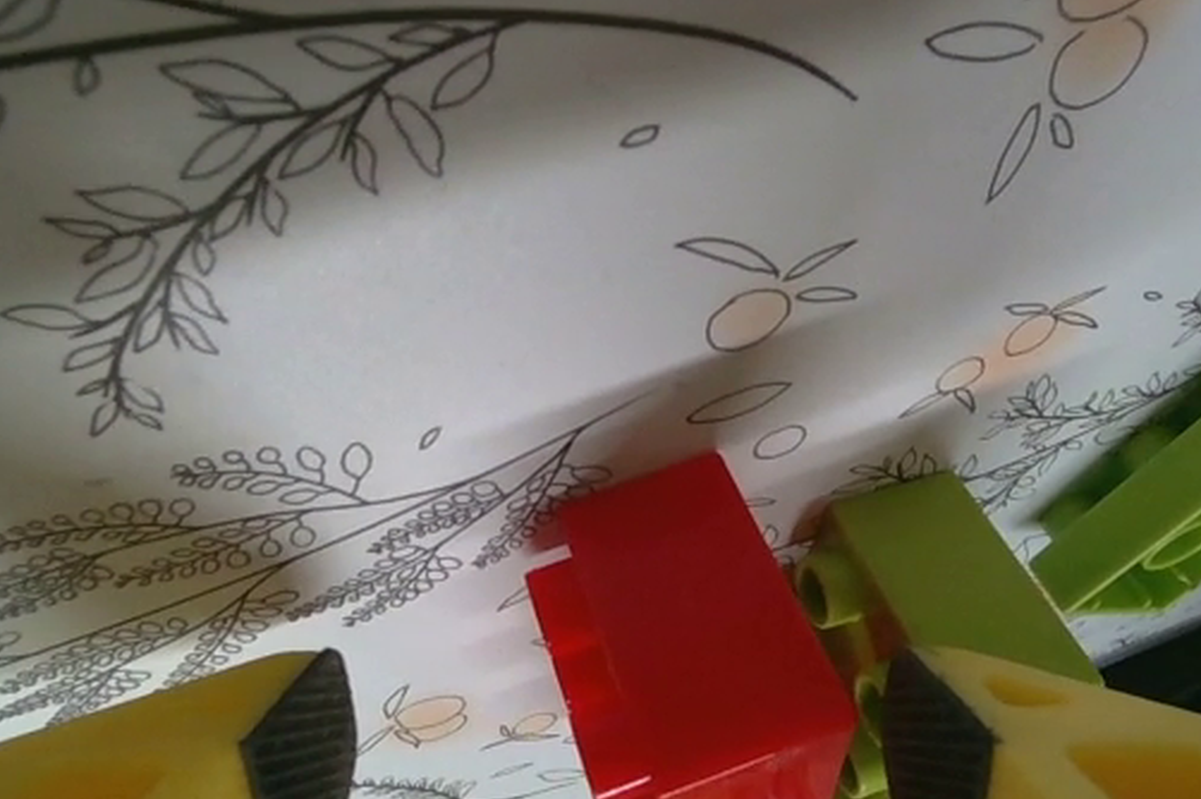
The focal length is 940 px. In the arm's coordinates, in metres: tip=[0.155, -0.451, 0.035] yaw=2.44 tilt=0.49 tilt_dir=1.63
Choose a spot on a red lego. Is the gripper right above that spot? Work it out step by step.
Red lego: pixel (699, 697)
Going straight down, the gripper lands at: (617, 691)
Error right in the picture ≈ 0.006 m
Error up in the picture ≈ 0.009 m
Picture right, in the arm's axes = (cos(yaw), sin(yaw)) = (cos(2.44), sin(2.44)) = (-0.764, 0.645)
Picture up, in the arm's axes = (-sin(yaw), cos(yaw)) = (-0.645, -0.764)
Move = error right × picture right + error up × picture up = 0.006 × (-0.764, 0.645) + 0.009 × (-0.645, -0.764) = (-0.010, -0.003) m
Goal = tip + move = (0.155, -0.451) + (-0.010, -0.003) = (0.145, -0.454) m
Length of the move = √((-0.010)² + (-0.003)²) = 0.010 m
Lined up (within 0.02 m)? 0.010 < 0.02, so yes
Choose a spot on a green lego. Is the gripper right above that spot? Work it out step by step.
Green lego: pixel (915, 577)
Going straight down, the gripper lands at: (617, 691)
Error right in the picture ≈ 0.040 m
Error up in the picture ≈ -0.010 m (measured parallel to the ground, though from here the point appears above the landing spot)
Picture right, in the arm's axes = (cos(yaw), sin(yaw)) = (cos(2.44), sin(2.44)) = (-0.764, 0.645)
Picture up, in the arm's axes = (-sin(yaw), cos(yaw)) = (-0.645, -0.764)
Move = error right × picture right + error up × picture up = 0.040 × (-0.764, 0.645) + (-0.010) × (-0.645, -0.764) = (-0.024, 0.033) m
Goal = tip + move = (0.155, -0.451) + (-0.024, 0.033) = (0.131, -0.418) m
Length of the move = √((-0.024)² + 0.033²) = 0.041 m
Lined up (within 0.02 m)? 0.041 ≥ 0.02, so no
